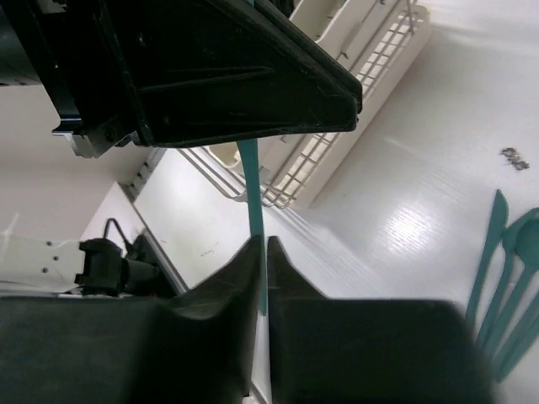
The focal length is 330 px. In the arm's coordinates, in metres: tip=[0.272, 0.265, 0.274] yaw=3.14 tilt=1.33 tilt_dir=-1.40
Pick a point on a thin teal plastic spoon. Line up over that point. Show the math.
Thin teal plastic spoon: at (511, 233)
Going straight down, the gripper lands at: (413, 297)
Error right in the image ≈ 0.098 m
Error up in the image ≈ 0.051 m
Image right, in the arm's axes = (cos(yaw), sin(yaw)) = (cos(3.14), sin(3.14)) = (-1.000, 0.002)
Image up, in the arm's axes = (-sin(yaw), cos(yaw)) = (-0.002, -1.000)
Move = error right × image right + error up × image up = 0.098 × (-1.000, 0.002) + 0.051 × (-0.002, -1.000) = (-0.098, -0.051) m
Goal = tip + move = (0.272, 0.265) + (-0.098, -0.051) = (0.174, 0.214) m
Length of the move = √((-0.098)² + (-0.051)²) = 0.110 m
Already lined up (within 0.02 m)? 0.110 ≥ 0.02, so no
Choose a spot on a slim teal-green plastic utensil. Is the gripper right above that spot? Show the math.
Slim teal-green plastic utensil: at (500, 210)
Going straight down, the gripper lands at: (413, 297)
Error right in the image ≈ 0.095 m
Error up in the image ≈ 0.075 m
Image right, in the arm's axes = (cos(yaw), sin(yaw)) = (cos(3.14), sin(3.14)) = (-1.000, 0.002)
Image up, in the arm's axes = (-sin(yaw), cos(yaw)) = (-0.002, -1.000)
Move = error right × image right + error up × image up = 0.095 × (-1.000, 0.002) + 0.075 × (-0.002, -1.000) = (-0.095, -0.075) m
Goal = tip + move = (0.272, 0.265) + (-0.095, -0.075) = (0.177, 0.190) m
Length of the move = √((-0.095)² + (-0.075)²) = 0.121 m
Lined up (within 0.02 m)? 0.121 ≥ 0.02, so no
